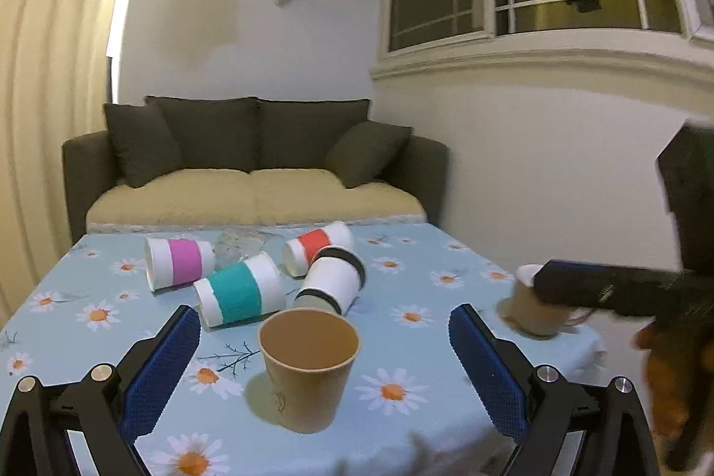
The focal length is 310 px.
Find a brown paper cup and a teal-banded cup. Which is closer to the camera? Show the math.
Brown paper cup: pixel (309, 347), depth ~ 23.1 cm
Teal-banded cup: pixel (247, 290), depth ~ 32.1 cm
Comparison: 23.1 < 32.1
Closer to the camera: brown paper cup
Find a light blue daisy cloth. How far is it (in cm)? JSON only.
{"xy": [410, 429], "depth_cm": 21.0}
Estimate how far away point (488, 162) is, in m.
0.885
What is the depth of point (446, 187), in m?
1.098
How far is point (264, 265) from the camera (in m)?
0.341
